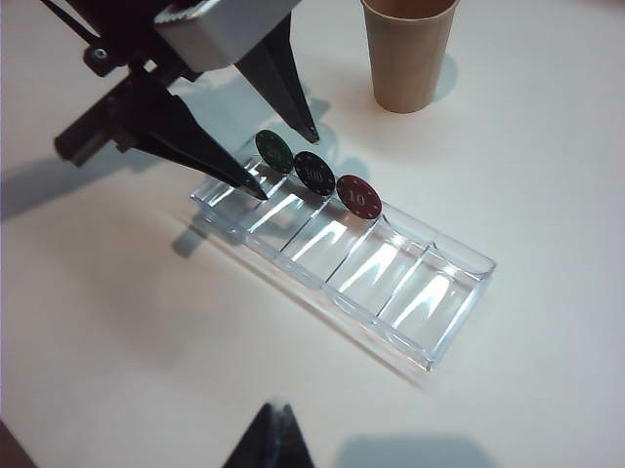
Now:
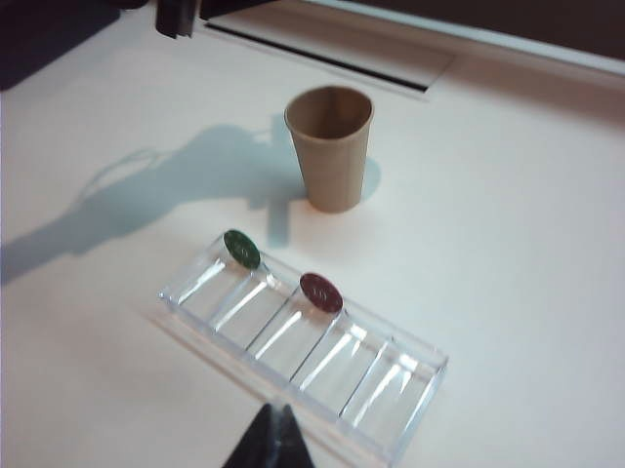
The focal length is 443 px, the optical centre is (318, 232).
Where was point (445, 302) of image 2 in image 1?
[494, 210]
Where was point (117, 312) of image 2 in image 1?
[149, 212]
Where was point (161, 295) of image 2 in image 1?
[193, 197]
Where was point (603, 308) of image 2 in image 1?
out of view
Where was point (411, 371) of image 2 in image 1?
[453, 279]
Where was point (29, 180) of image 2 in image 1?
[54, 80]
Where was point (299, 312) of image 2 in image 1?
[335, 217]
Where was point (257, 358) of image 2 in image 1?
[292, 260]
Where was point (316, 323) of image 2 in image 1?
[353, 228]
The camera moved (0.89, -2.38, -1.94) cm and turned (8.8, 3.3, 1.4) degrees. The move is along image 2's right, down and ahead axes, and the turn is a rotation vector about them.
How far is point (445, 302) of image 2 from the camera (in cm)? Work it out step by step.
In image 1: (494, 210)
Lens distortion: small
Without the rotation = (494, 210) rotated by (-8.8, -3.3, -1.4) degrees = (466, 274)
Shift in y = 274 - 302 = -28 px
Pixels from centre = 274 - 232 = 42 px
Depth = (focal length · move down - pixels from centre · move ahead) / shift = (443 · (-2.38) - 42 · (-1.94)) / (-28) = (-1054.34 - (-81.48)) / (-28) = -972.86 / (-28) = 34.7 cm
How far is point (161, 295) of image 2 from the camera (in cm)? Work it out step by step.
In image 1: (193, 197)
Lens distortion: small
Without the rotation = (193, 197) rotated by (-8.8, -3.3, -1.4) degrees = (165, 269)
Shift in y = 269 - 295 = -26 px
Pixels from centre = 269 - 232 = 37 px
Depth = (focal length · move down - pixels from centre · move ahead) / shift = (443 · (-2.38) - 37 · (-1.94)) / (-26) = (-1054.34 - (-71.78)) / (-26) = -982.56 / (-26) = 37.8 cm
